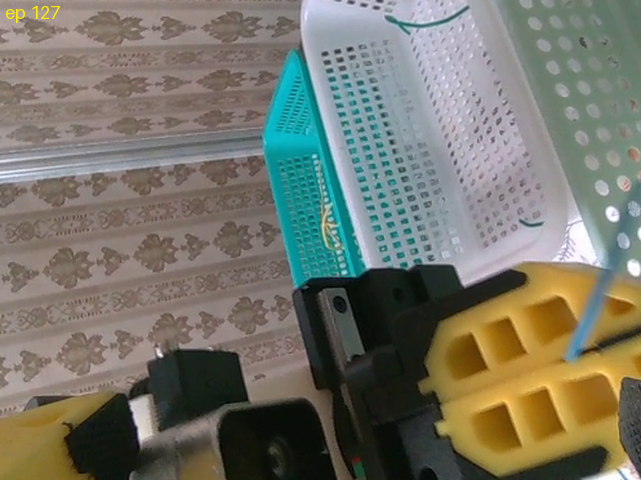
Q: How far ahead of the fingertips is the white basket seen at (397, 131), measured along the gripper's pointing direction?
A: Approximately 43.6 cm.
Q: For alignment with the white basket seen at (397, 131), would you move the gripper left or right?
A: Hmm, right.
